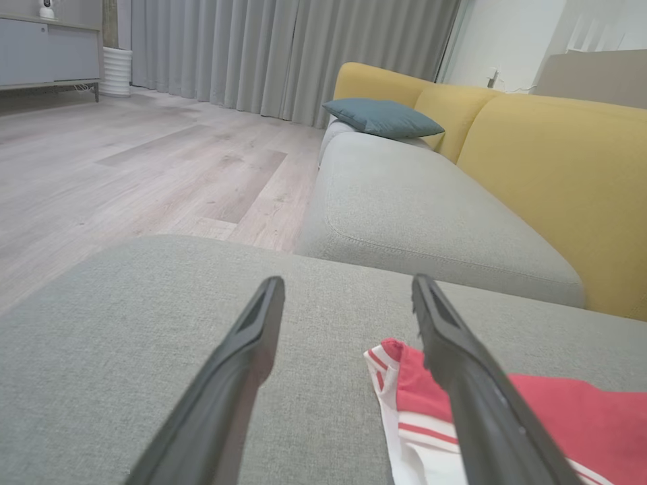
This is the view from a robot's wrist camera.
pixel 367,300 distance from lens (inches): 13.4
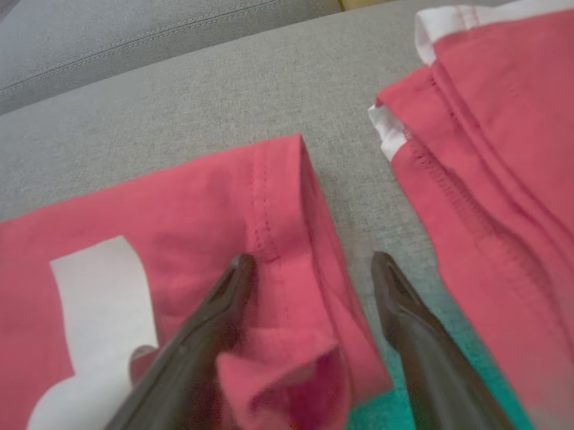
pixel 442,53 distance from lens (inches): 3.8
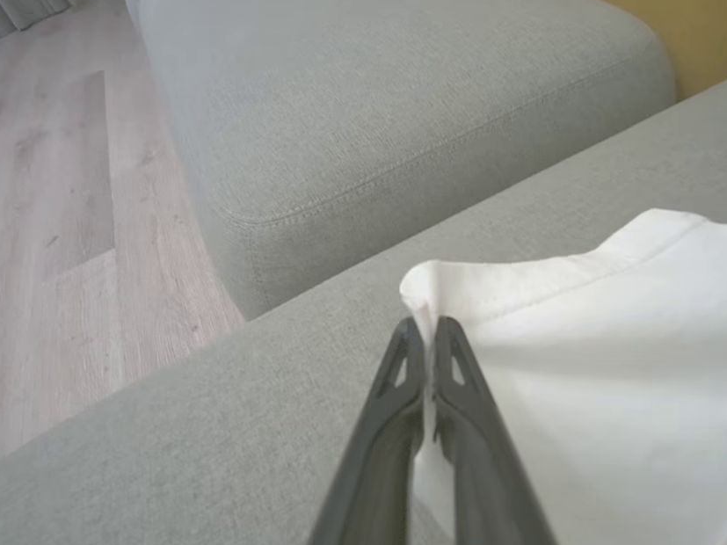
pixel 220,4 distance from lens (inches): 29.4
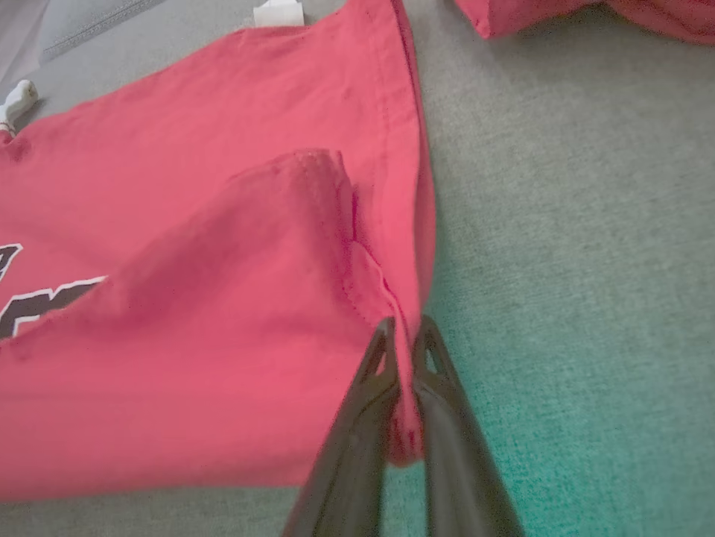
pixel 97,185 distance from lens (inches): 8.3
